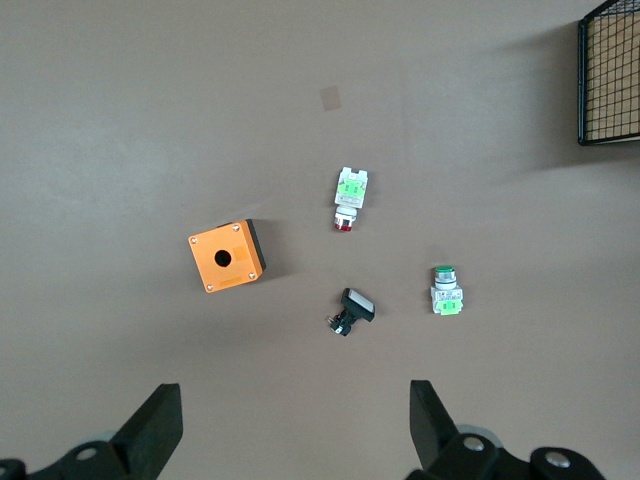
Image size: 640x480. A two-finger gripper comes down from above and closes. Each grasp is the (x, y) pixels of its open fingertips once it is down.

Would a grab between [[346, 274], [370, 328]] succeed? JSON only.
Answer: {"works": true}

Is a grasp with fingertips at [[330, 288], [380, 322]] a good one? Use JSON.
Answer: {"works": true}

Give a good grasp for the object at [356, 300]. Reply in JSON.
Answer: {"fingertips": [[348, 316], [366, 290]]}

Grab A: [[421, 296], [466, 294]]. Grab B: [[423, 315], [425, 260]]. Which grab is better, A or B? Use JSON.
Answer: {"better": "A", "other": "slips"}

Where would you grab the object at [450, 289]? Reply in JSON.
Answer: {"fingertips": [[422, 288], [465, 287]]}

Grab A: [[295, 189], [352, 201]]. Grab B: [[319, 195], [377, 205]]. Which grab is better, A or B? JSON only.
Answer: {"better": "B", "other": "finger_hits_object"}

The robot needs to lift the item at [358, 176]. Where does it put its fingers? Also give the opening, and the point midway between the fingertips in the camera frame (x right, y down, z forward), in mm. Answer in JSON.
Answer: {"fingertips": [[328, 195], [369, 203]], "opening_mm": 56, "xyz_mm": [35, -62, 531]}

